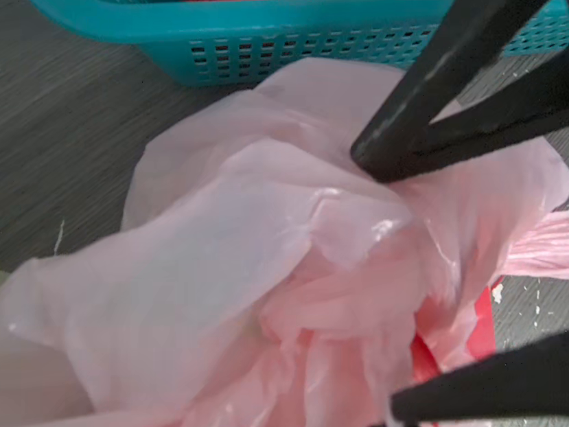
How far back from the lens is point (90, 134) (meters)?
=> about 0.271 meters
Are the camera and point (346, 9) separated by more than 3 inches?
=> yes
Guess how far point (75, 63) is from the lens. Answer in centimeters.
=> about 28.1 centimeters
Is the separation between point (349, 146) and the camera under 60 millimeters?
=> no
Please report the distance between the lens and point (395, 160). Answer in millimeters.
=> about 108 millimeters
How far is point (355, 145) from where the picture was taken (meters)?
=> about 0.108 meters
